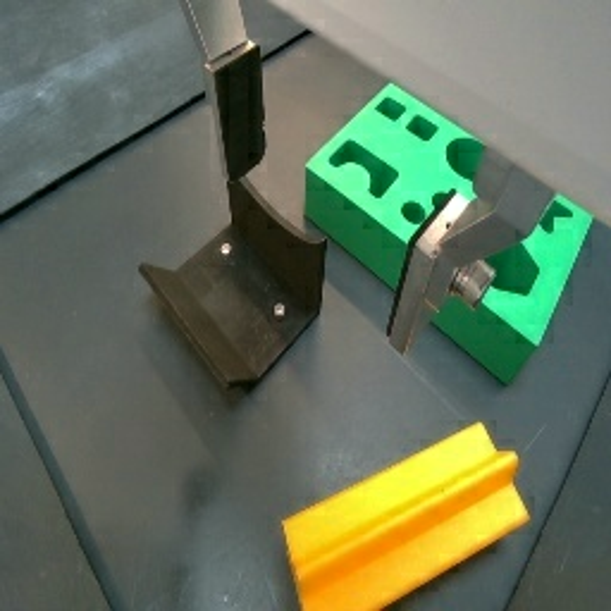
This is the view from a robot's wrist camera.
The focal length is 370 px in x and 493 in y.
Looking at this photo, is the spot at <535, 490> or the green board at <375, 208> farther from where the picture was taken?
green board at <375, 208>
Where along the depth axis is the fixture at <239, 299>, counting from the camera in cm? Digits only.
34.0
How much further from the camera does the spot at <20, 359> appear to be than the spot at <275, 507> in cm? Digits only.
4.8
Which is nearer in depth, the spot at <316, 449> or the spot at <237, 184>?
spot at <316, 449>
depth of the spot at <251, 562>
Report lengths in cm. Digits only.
25.2
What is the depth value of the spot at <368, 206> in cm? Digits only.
33.6
